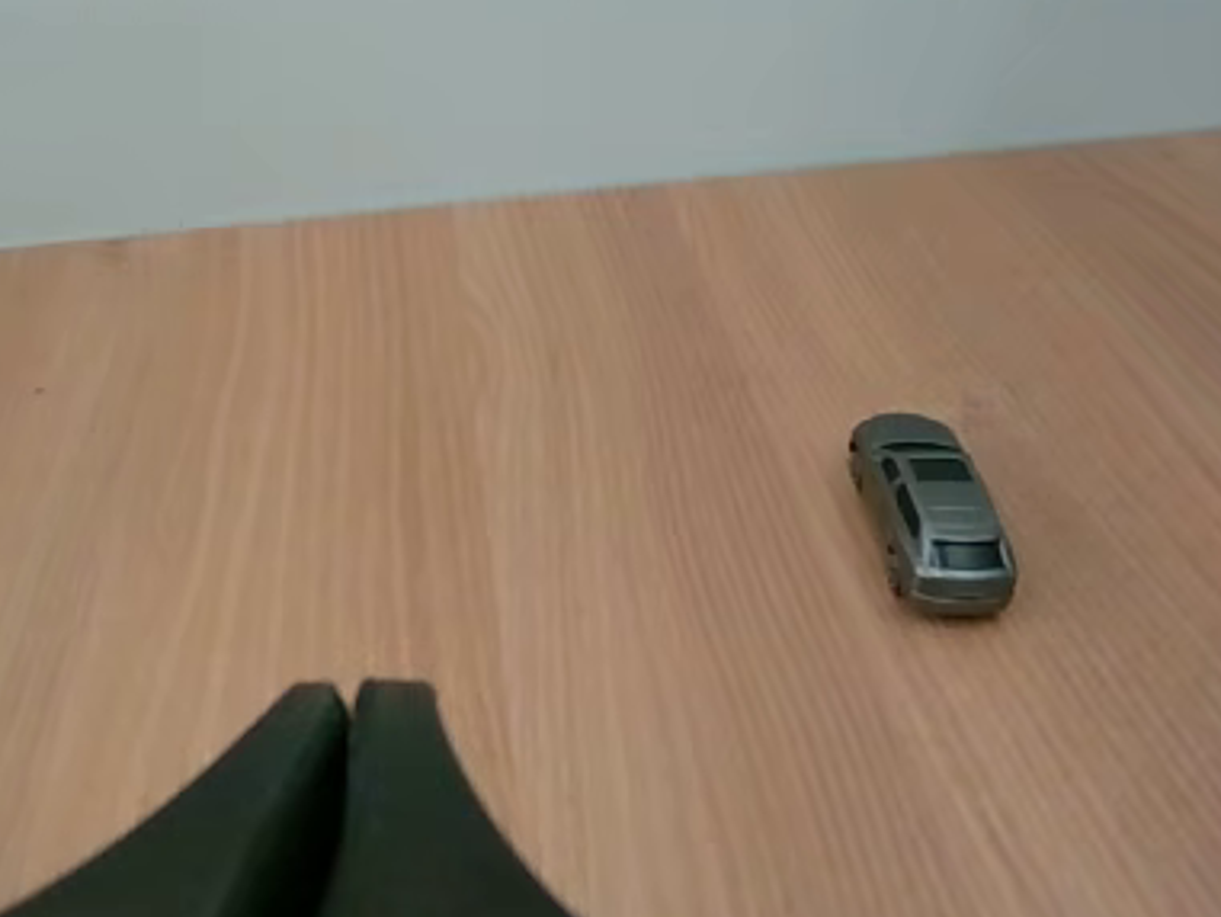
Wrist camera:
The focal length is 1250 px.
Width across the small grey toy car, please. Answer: 0.027 m
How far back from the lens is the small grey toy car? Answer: 0.291 m
